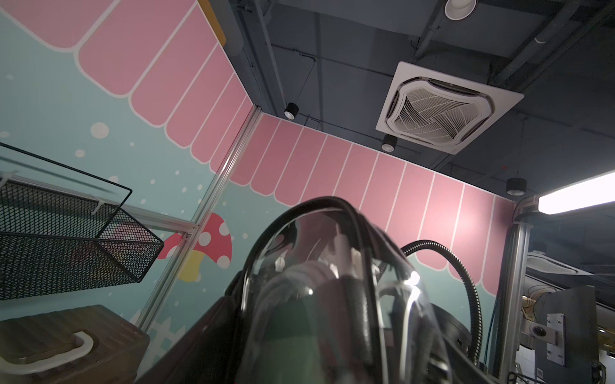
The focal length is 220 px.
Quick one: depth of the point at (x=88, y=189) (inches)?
About 17.3 in from the camera.
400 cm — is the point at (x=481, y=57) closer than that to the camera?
yes
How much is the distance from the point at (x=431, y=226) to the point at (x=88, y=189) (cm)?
Looks like 91.4 cm.
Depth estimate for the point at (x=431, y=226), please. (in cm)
Somewhere near 72.3 cm.
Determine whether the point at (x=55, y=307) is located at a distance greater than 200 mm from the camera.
yes
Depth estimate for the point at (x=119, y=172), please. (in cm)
Roughly 49.7 cm.
